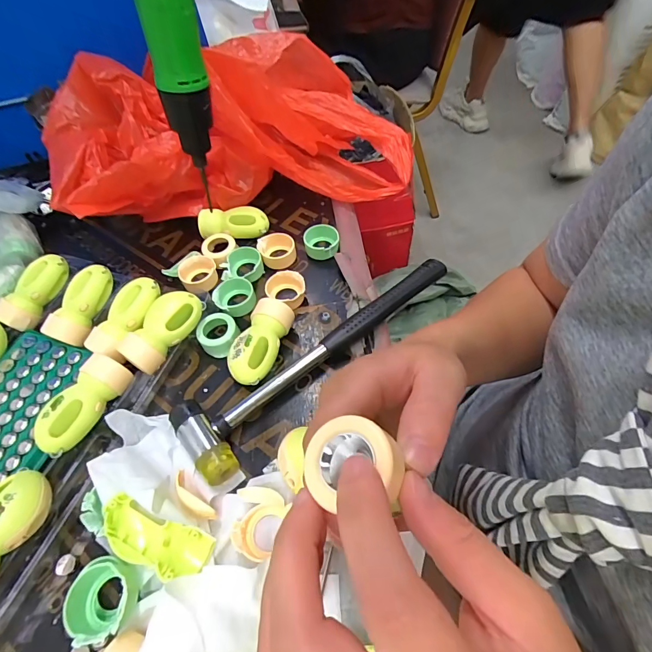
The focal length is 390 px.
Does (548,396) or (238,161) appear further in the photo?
(238,161)

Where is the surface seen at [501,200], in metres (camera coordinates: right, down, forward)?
(0.674, -0.480, 1.494)

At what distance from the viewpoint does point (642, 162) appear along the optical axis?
0.185m

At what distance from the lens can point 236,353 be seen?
0.292 meters

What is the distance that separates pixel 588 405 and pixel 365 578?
0.537 feet

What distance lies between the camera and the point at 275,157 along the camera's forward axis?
0.388 m

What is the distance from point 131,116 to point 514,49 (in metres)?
2.035

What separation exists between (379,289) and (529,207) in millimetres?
958

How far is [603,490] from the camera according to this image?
6.72 inches

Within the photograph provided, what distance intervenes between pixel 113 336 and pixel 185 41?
204 millimetres

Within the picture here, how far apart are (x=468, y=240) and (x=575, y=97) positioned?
624 millimetres

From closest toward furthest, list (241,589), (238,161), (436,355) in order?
(436,355) → (241,589) → (238,161)

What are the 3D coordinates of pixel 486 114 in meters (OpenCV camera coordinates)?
(0.712, -0.937, 1.728)

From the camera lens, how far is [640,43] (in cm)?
128.2

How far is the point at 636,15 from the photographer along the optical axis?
1.219 meters

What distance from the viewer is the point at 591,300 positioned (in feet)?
0.654

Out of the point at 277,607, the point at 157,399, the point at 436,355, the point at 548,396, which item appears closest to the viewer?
the point at 277,607

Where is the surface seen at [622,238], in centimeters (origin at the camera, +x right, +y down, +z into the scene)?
(13.8, -4.1, 18.2)

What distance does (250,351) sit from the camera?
29.0 centimetres

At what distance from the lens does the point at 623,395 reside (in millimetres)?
187

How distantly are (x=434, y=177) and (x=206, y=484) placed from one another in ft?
4.953

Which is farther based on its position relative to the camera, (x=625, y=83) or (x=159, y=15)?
(x=625, y=83)
